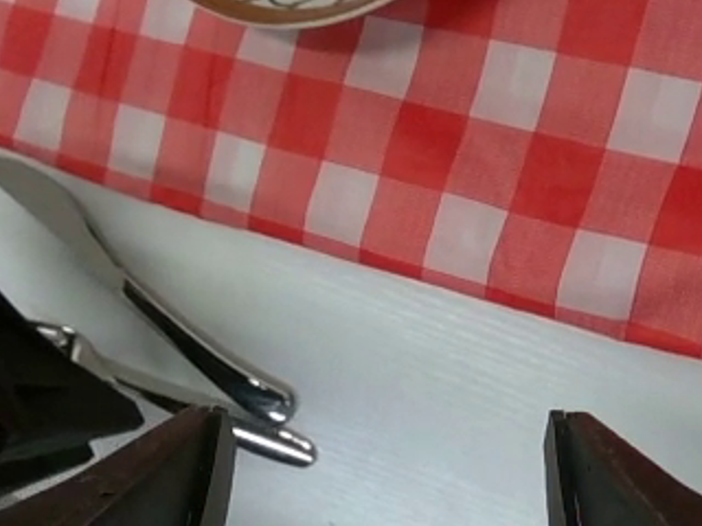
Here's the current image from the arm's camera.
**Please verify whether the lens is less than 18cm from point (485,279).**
no

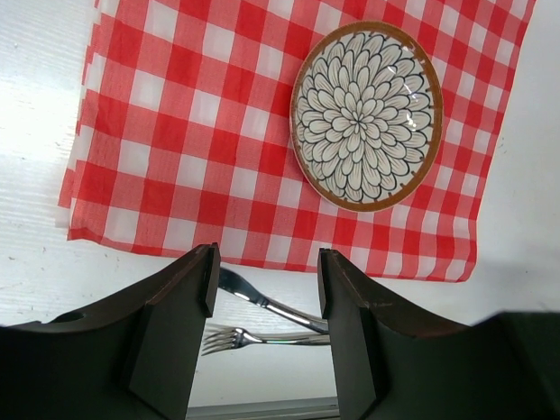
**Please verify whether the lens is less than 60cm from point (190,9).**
yes

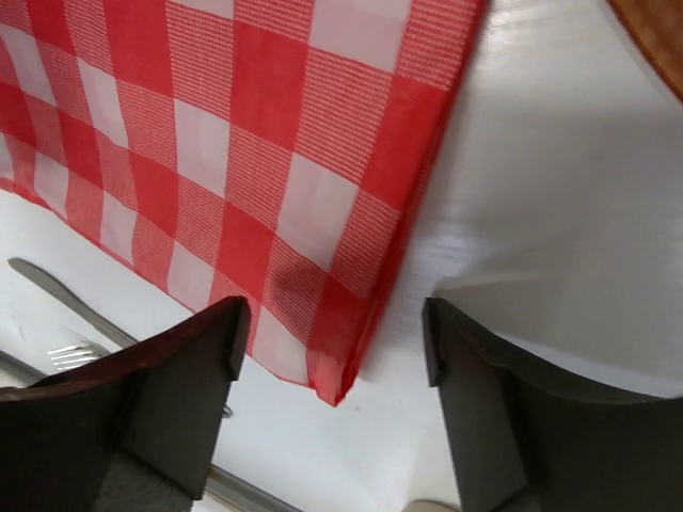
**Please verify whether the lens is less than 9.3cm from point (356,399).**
no

